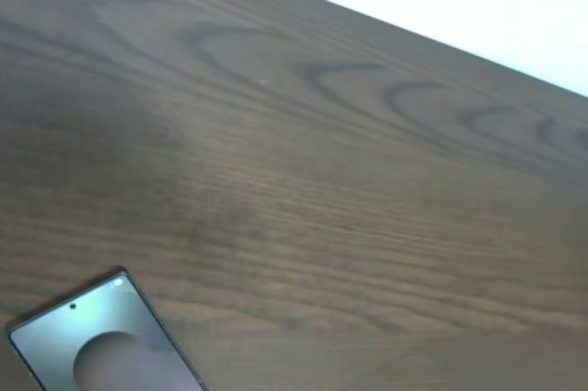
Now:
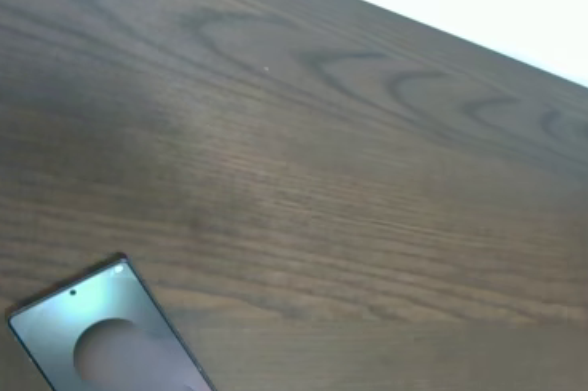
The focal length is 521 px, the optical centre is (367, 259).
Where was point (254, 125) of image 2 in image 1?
[253, 137]
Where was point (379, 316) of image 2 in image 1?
[378, 326]
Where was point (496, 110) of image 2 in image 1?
[492, 120]
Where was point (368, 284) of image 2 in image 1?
[367, 294]
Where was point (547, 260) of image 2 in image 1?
[545, 268]
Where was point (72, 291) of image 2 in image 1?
[72, 304]
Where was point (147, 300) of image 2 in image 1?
[147, 313]
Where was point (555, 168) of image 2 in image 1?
[552, 176]
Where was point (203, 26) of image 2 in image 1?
[201, 40]
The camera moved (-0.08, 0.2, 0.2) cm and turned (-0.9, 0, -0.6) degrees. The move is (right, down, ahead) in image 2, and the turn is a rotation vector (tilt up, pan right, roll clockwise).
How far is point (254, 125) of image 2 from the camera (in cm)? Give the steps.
Same point in image 1: (253, 137)
Lens distortion: small
With the camera's turn undone = (253, 137) rotated by (0.9, 0, 0.6) degrees = (254, 127)
Shift in y = 127 - 125 = 2 px, too small to triangulate
Depth by eye ≈ 43.9 cm
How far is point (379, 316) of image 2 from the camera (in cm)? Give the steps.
Same point in image 1: (378, 326)
Lens distortion: small
With the camera's turn undone = (378, 326) rotated by (0.9, 0, 0.6) degrees = (377, 318)
Shift in x = 377 - 379 = -2 px, too small to triangulate
Depth by eye ≈ 44.7 cm
